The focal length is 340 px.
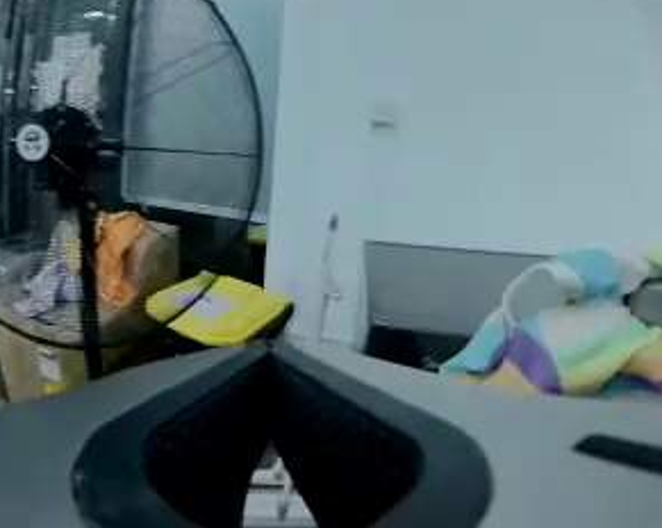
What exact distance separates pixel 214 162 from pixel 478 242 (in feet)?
3.925

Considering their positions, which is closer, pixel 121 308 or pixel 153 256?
pixel 121 308

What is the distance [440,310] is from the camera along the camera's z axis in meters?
0.577

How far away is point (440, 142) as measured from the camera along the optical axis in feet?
3.683

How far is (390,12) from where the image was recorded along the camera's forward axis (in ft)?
3.244

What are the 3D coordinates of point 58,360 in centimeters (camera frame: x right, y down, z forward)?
(-76.0, 32.6, 82.1)

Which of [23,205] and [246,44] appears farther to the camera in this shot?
[23,205]

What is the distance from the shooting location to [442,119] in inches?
43.22

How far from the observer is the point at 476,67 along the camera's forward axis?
1.035 meters

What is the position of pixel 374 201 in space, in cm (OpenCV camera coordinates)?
(15.4, -21.3, 119.7)

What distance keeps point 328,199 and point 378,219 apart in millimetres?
190

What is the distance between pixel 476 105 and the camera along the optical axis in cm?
107.7

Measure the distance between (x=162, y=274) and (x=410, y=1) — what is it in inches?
56.10

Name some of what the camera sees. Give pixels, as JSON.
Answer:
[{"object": "cloth", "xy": [599, 324]}]

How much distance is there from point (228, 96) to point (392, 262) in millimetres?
1159

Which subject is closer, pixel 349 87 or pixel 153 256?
pixel 349 87

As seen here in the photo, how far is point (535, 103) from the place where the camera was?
106.2 cm

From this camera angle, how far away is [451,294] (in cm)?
64.6
